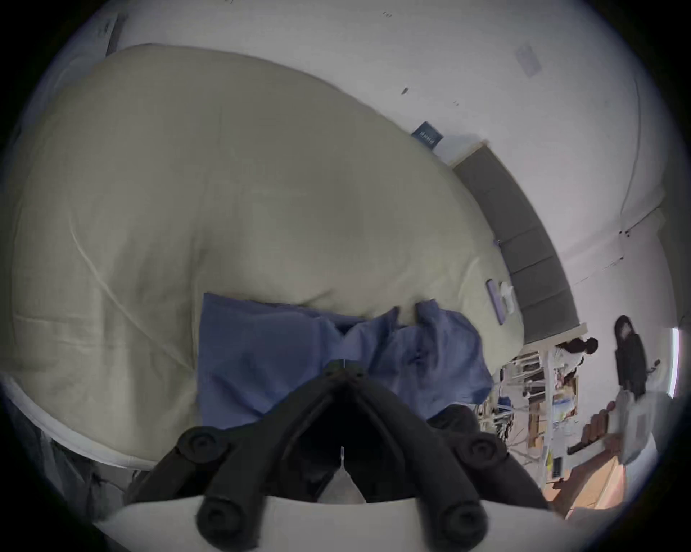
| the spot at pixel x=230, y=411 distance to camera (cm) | 12 |
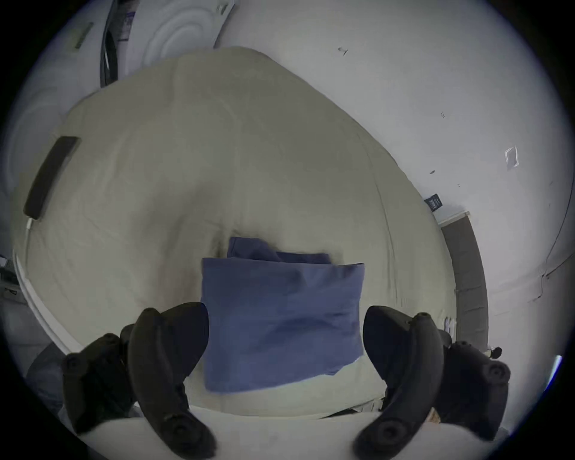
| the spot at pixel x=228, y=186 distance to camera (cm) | 23 |
